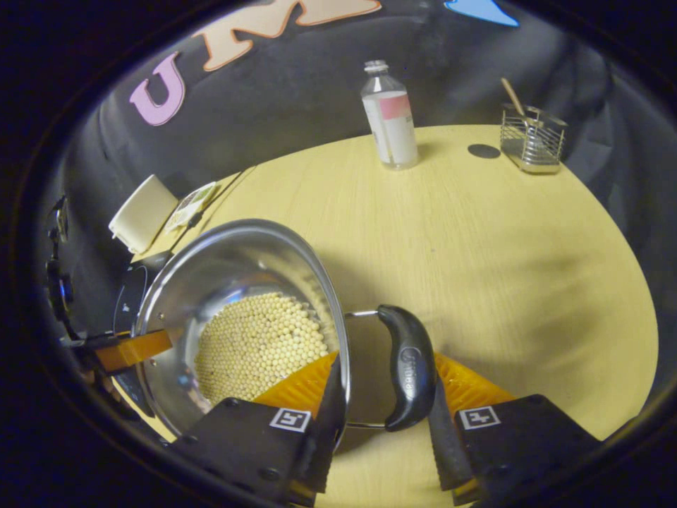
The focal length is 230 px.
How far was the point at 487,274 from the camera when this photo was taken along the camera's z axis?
0.165 meters

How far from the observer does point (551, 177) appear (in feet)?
0.635

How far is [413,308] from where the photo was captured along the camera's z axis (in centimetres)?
17.4

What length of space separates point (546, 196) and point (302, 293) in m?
0.312

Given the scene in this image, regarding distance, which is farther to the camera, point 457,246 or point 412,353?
point 457,246

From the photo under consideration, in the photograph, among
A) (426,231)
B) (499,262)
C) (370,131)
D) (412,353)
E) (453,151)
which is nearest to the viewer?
(412,353)

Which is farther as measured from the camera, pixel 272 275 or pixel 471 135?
pixel 471 135

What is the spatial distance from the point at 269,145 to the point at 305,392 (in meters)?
0.530

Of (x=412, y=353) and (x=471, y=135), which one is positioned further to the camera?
(x=471, y=135)

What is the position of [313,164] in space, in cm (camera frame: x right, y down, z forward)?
(-5.3, -19.0, 39.3)

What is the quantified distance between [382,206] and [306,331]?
178 millimetres

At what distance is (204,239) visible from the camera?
206 millimetres

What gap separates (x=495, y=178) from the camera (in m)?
0.227

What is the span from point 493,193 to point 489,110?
28.8cm

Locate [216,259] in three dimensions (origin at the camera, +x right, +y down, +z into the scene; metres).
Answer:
(-0.132, 0.005, 0.216)

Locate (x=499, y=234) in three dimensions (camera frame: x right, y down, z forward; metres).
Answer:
(0.158, -0.023, 0.182)

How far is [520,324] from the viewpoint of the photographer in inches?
5.02

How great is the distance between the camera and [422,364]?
87 millimetres

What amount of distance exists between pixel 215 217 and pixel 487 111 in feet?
1.990

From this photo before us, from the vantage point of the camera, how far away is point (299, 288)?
201 mm

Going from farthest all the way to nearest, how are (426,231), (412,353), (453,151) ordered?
(453,151), (426,231), (412,353)

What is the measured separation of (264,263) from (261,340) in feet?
0.277

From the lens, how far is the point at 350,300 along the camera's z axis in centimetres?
20.1
